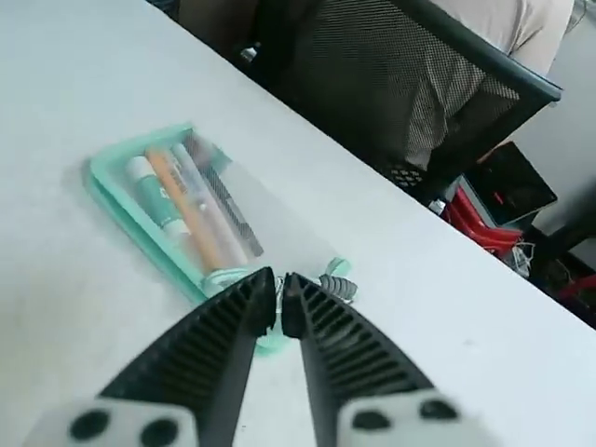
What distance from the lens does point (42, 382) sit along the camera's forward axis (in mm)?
244

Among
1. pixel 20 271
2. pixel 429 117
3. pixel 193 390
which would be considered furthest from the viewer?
pixel 429 117

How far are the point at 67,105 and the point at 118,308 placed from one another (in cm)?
21.2

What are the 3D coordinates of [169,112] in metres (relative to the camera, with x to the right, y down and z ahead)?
(-0.148, -0.118, 0.446)

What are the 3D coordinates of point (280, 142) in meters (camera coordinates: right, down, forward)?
(-0.033, -0.098, 0.502)

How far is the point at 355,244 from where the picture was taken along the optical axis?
17.84 inches

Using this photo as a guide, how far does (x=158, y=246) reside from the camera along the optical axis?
12.72 inches

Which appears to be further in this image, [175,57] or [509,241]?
[509,241]

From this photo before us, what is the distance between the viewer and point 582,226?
1.706 m

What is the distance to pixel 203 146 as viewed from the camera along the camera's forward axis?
435mm

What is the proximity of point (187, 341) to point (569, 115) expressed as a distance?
183.7cm

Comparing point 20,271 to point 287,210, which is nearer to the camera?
point 20,271

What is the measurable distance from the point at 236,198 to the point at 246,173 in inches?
1.63

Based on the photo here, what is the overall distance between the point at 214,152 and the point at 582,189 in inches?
71.02

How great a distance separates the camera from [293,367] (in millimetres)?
328

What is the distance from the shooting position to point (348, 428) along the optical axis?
7.4cm

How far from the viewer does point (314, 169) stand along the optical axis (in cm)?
50.1

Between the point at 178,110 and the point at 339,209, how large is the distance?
0.206 meters

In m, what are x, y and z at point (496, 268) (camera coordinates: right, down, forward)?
(0.249, 0.059, 0.558)

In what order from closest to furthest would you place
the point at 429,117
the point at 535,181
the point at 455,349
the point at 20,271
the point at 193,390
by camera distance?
the point at 193,390 → the point at 20,271 → the point at 455,349 → the point at 429,117 → the point at 535,181

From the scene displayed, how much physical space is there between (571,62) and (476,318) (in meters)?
1.393

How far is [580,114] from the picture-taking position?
5.136 ft

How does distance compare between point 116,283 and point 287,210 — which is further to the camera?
point 287,210
